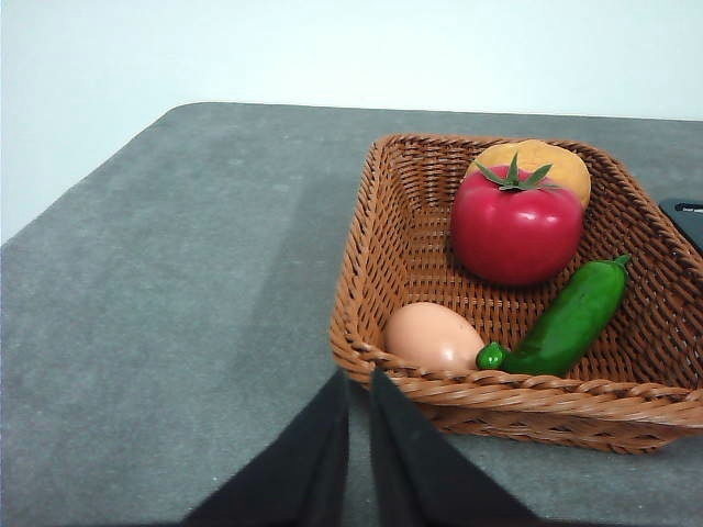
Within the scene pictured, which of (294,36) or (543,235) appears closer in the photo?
(543,235)

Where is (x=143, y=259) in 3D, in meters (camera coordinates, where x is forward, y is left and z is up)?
(0.374, 0.162, 0.003)

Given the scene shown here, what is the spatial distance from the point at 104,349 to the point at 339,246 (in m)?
0.180

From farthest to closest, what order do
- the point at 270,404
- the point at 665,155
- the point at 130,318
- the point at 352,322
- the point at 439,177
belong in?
the point at 665,155, the point at 439,177, the point at 130,318, the point at 270,404, the point at 352,322

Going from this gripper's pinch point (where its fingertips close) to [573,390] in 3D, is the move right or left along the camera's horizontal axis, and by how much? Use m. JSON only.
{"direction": "right", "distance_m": 0.083}

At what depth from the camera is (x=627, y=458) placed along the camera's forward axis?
0.795ft

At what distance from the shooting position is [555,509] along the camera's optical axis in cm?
22.0

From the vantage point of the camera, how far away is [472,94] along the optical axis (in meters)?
0.702

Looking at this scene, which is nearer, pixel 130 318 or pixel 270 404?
pixel 270 404

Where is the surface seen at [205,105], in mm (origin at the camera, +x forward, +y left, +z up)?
(704, 216, 223)

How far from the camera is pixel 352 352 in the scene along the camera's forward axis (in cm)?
21.1

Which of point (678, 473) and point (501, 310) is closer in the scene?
point (678, 473)

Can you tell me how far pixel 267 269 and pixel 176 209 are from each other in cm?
13.2

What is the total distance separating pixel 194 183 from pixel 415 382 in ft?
1.183

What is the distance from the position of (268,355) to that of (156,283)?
0.367ft

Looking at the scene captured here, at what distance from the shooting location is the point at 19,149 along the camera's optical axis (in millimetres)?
759

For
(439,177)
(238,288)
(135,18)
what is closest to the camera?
(238,288)

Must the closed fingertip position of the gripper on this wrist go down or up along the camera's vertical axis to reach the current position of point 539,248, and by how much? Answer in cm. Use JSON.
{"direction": "up", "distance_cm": 3.9}

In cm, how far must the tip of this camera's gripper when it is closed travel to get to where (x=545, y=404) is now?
10.2

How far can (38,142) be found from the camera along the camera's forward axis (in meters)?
0.751

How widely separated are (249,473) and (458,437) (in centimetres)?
19.2

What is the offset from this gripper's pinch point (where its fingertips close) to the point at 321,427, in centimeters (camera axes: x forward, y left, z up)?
(-3.1, 0.8, -0.1)

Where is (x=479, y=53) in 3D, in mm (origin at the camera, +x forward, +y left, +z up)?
(670, -160, 283)

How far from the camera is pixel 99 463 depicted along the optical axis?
23.2 centimetres

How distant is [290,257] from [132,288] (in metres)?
0.112

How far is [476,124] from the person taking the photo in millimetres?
667

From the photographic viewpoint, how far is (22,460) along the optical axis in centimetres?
23.2
